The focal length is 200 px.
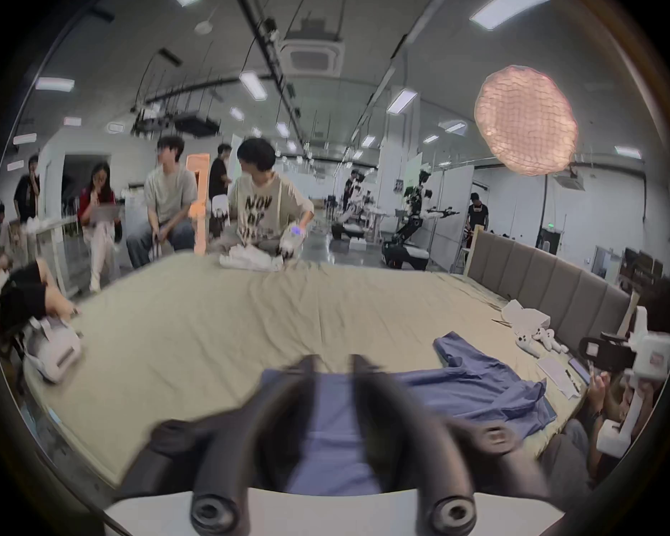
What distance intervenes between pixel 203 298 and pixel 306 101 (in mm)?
7902

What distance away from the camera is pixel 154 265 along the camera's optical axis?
2.564 ft

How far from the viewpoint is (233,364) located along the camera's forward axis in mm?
376

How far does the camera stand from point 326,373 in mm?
402

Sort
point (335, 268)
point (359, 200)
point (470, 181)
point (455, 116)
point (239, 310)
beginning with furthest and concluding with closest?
point (455, 116)
point (359, 200)
point (470, 181)
point (335, 268)
point (239, 310)

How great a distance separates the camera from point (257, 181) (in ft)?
3.905

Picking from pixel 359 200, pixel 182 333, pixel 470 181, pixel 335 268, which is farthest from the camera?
pixel 359 200

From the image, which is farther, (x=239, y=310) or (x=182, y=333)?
(x=239, y=310)

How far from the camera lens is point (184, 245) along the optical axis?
1198mm

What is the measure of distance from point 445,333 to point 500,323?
36.3 centimetres

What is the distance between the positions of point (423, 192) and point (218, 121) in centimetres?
726.1

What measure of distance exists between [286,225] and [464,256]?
3.113 meters

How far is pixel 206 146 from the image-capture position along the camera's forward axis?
5.395 m

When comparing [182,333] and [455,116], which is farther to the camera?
[455,116]

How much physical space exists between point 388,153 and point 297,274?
6035 mm

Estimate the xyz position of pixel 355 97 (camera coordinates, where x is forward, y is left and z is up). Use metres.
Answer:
(5.217, -0.712, 5.708)

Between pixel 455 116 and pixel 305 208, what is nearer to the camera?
pixel 305 208

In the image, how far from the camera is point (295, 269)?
0.988 metres

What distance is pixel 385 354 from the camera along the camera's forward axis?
0.489 metres

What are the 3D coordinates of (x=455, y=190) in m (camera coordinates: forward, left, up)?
(2.772, -1.962, 1.253)

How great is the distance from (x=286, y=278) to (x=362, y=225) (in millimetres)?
4090

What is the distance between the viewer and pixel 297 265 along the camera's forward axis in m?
1.053

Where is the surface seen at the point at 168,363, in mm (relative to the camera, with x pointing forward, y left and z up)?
(314, 369, -212)
